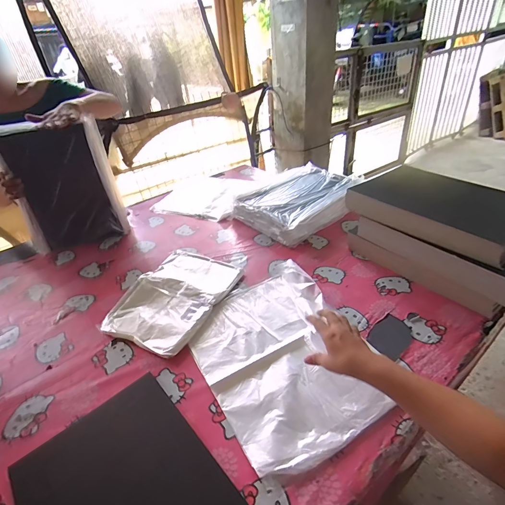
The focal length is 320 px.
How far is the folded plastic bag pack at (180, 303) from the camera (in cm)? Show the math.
Edge pixels: (100, 329), (242, 270)
True size ≈ 39.5 cm
Size in the image = √((242 − 100)² + (329 − 270)²) = 154 px
Depth = focal length × true size ÷ size in the image = 320 × 39.5 ÷ 154 = 82.1 cm
